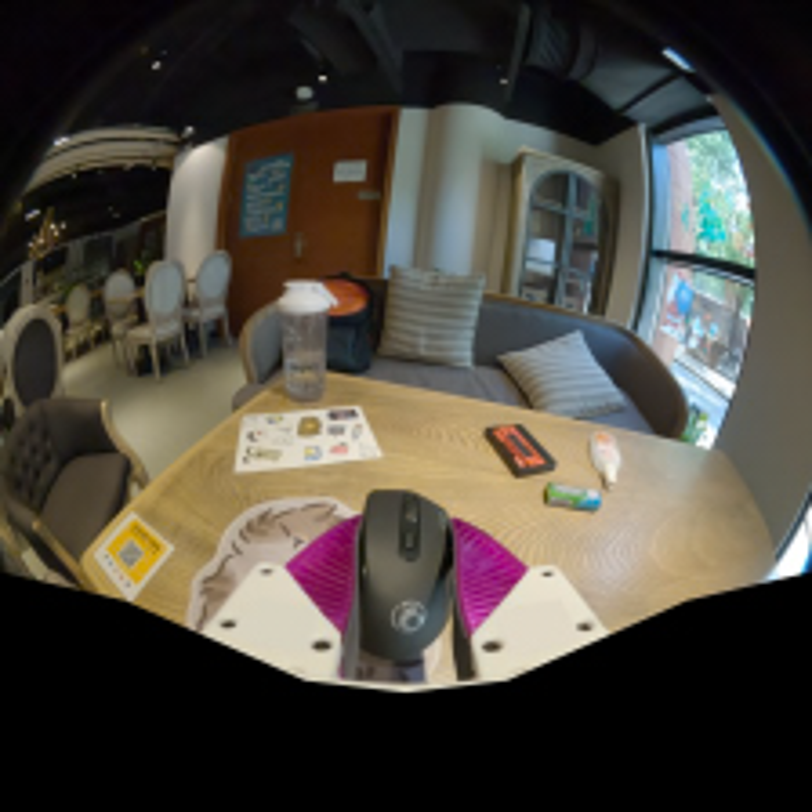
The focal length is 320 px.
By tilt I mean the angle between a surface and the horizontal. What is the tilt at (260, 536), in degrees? 0°
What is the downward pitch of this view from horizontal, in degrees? 29°
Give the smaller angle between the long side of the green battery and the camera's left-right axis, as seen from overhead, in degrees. 18°
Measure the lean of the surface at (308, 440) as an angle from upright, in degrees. 89°
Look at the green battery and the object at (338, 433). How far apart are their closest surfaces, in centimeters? 25.2 centimetres
